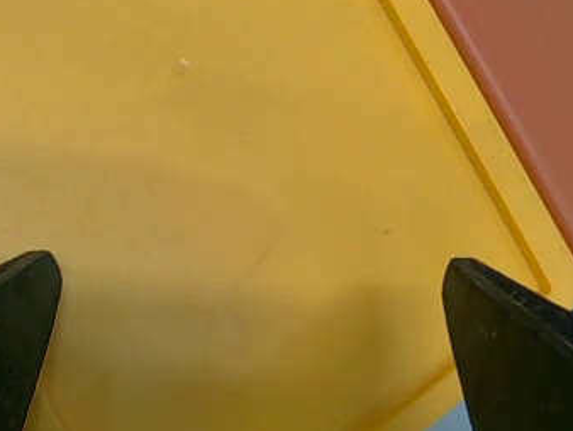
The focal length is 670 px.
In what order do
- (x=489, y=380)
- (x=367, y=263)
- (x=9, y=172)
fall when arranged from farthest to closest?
(x=367, y=263)
(x=9, y=172)
(x=489, y=380)

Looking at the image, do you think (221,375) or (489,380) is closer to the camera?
(489,380)

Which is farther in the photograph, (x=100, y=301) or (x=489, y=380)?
(x=100, y=301)

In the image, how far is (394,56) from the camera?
0.643 ft

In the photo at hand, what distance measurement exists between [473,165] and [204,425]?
10.8 centimetres

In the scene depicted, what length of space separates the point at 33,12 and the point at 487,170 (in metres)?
0.133

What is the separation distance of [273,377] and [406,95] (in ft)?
0.294

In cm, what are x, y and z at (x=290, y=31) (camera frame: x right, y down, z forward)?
(0.1, -5.2, 18.5)

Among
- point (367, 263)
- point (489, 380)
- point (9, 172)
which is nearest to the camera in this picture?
point (489, 380)

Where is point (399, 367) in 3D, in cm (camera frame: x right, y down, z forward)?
(3.0, 4.0, 17.8)

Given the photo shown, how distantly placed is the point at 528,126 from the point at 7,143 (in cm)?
15.2

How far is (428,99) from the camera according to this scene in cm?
19.8

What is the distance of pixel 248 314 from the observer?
0.166 metres

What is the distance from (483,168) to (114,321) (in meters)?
0.115

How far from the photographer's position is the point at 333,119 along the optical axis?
185 millimetres

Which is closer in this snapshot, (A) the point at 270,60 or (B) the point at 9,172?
(B) the point at 9,172

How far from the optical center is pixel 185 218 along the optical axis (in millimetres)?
165

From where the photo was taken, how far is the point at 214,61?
6.89 inches

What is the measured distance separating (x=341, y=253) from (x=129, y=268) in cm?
5.6

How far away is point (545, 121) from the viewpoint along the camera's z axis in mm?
211

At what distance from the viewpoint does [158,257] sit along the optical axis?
161 millimetres

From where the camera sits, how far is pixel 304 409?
0.167 m

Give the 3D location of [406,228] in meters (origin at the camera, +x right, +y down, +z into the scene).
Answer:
(0.033, 0.003, 0.187)
